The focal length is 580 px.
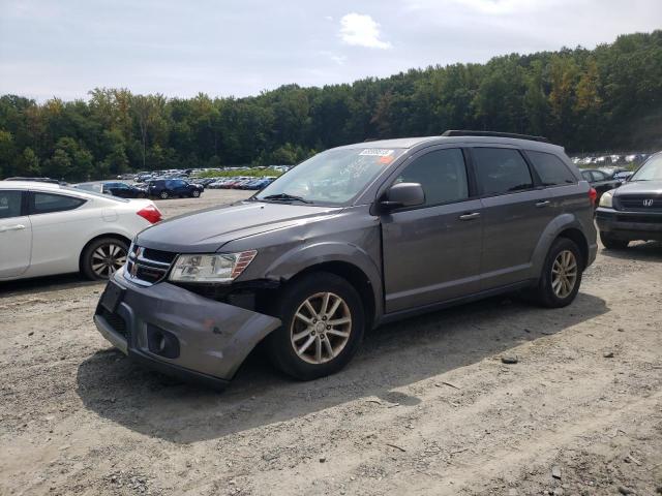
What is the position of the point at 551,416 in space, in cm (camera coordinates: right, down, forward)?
(139, 106, 365)

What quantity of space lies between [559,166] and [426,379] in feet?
10.8

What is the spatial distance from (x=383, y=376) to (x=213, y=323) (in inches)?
54.1

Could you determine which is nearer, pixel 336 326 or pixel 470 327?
pixel 336 326

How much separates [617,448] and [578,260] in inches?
134

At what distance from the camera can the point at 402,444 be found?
3326mm

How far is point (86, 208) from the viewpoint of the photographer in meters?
8.08

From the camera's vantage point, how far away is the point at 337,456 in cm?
323

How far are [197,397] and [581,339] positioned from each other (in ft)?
11.0

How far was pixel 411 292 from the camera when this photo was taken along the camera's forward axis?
4797 millimetres

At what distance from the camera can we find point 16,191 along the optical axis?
25.2 feet

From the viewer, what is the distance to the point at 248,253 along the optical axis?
396 centimetres

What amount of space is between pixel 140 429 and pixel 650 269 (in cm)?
749

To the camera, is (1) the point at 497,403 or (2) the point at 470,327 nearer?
(1) the point at 497,403

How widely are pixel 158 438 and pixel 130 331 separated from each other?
85 centimetres

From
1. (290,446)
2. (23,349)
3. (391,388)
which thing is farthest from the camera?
(23,349)

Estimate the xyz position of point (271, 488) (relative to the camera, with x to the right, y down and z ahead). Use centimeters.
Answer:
(-30, 121, 293)

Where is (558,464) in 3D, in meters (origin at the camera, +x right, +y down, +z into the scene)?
(1.21, 1.16, 3.10)

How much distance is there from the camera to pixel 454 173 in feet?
17.4

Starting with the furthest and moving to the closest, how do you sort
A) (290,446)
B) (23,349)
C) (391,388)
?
(23,349), (391,388), (290,446)

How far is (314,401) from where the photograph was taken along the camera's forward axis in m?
3.93

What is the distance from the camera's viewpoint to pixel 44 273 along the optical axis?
770cm

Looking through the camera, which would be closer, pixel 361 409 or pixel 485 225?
pixel 361 409
